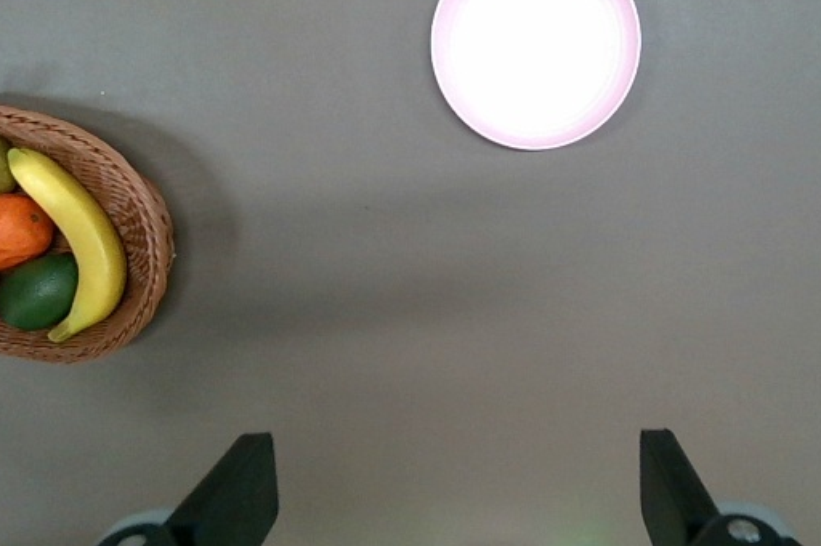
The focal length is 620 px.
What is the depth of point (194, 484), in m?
0.705
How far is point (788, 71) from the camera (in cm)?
60.1
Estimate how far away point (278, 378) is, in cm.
67.8
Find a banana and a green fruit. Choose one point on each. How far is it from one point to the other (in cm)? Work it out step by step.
Banana: at (55, 189), depth ≈ 59.3 cm
Green fruit: at (37, 289), depth ≈ 59.3 cm
Offset across the image ≈ 9.8 cm
Depth offset = 59.3 - 59.3 = 0.0 cm
Straight-line distance = √(offset across the image² + depth offset²) = √(9.8² + 0.0²) = 9.8 cm
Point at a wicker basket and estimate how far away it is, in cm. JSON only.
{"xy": [133, 204], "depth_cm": 57.3}
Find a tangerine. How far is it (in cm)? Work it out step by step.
Pixel: (16, 224)
Edges: (18, 194), (18, 263)
Span in pixels = 263 - 194 = 69 px
Real span ≈ 6.7 cm
Depth = focal length × real span / span in pixels = 620 × 6.7 / 69 = 60.2 cm
